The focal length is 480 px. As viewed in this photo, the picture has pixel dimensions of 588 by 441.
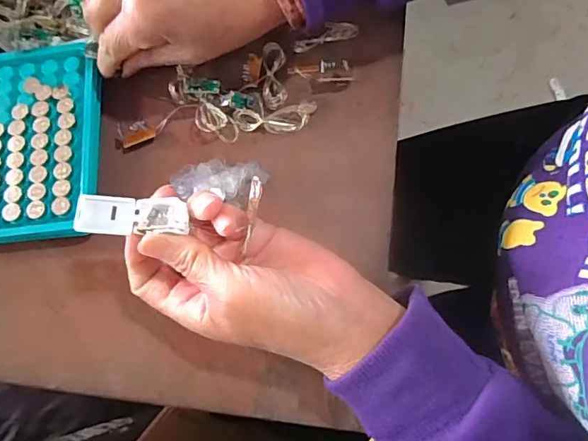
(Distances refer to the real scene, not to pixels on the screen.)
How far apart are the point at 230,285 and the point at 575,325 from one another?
17.0 centimetres

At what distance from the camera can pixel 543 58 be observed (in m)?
1.039

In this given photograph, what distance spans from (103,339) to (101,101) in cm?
16.1

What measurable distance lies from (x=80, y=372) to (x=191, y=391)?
0.227ft

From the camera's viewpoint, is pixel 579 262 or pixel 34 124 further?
pixel 34 124

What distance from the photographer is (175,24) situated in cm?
26.9

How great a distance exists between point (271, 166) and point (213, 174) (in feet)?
0.121

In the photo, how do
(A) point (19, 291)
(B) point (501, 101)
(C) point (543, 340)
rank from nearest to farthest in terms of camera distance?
1. (C) point (543, 340)
2. (A) point (19, 291)
3. (B) point (501, 101)

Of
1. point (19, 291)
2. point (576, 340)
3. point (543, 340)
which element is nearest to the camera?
point (576, 340)

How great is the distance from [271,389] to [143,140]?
0.177 meters

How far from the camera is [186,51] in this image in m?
0.292

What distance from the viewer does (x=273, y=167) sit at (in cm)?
30.9

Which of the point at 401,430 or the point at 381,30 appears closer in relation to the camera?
the point at 401,430

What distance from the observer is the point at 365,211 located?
0.977 feet

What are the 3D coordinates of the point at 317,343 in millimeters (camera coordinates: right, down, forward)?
(11, 59, 231)

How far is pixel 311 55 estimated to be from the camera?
0.326m

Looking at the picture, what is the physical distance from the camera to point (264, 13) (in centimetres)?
27.7

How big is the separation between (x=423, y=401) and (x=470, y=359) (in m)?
0.039

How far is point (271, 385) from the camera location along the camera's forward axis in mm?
279

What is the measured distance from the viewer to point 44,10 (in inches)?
12.99

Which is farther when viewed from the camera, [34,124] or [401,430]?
[34,124]

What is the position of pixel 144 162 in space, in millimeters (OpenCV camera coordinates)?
(-99, -39, 320)

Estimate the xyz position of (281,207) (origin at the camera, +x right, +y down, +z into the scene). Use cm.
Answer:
(-0.8, -0.8, 30.3)
